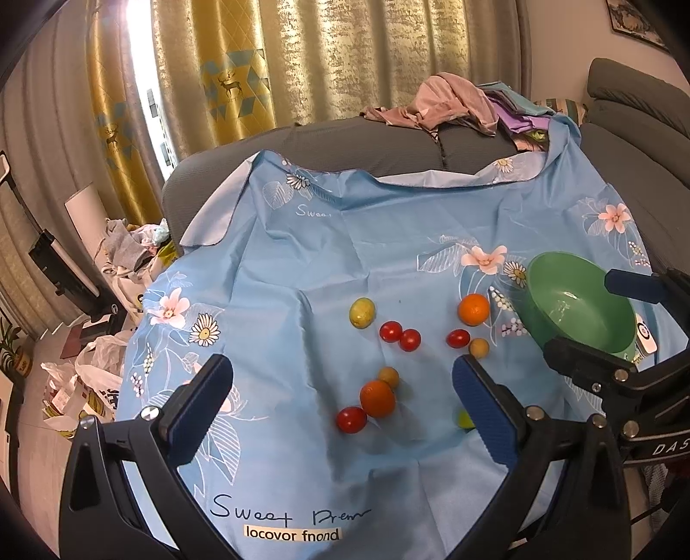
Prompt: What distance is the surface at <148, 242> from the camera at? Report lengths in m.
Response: 0.564 m

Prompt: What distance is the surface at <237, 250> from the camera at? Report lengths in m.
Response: 0.508 m

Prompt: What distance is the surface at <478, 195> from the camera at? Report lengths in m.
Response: 0.621 m

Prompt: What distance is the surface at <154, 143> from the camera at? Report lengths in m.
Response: 0.704 m

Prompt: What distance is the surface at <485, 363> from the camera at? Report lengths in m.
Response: 0.294 m

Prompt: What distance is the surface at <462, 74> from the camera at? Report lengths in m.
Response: 0.843 m

